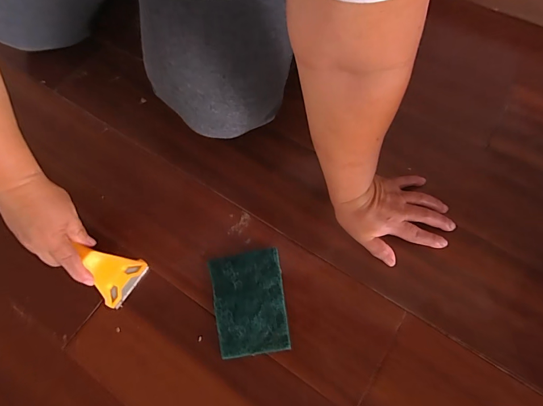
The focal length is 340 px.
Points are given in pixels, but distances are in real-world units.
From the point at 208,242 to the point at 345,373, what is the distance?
217 millimetres

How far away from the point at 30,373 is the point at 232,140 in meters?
0.368

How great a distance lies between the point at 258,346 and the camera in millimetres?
379

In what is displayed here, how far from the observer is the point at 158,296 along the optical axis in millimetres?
414

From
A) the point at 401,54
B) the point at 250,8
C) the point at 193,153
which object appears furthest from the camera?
the point at 193,153

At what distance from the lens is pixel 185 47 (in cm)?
36.1

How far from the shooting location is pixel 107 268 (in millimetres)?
401

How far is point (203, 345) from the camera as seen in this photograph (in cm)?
39.0

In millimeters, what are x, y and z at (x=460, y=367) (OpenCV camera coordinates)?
(204, 178, 370)

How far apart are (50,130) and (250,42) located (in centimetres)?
35.0

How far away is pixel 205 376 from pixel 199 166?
0.875 ft

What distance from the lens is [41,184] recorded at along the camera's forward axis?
0.367m

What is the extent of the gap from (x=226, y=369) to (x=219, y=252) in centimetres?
13.2

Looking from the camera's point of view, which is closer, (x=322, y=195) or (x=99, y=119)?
(x=322, y=195)

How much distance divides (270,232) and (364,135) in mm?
181

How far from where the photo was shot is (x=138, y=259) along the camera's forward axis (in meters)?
0.420

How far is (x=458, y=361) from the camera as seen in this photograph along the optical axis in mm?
372

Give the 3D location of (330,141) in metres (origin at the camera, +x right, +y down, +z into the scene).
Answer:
(0.056, -0.059, 0.326)

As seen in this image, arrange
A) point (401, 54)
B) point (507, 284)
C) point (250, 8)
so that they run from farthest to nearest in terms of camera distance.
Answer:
point (507, 284) → point (250, 8) → point (401, 54)

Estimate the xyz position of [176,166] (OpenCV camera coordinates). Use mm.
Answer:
(-136, -51, 490)

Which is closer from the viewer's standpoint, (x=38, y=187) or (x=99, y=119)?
(x=38, y=187)

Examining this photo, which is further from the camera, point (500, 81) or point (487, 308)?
point (500, 81)

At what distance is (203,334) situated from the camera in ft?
1.292
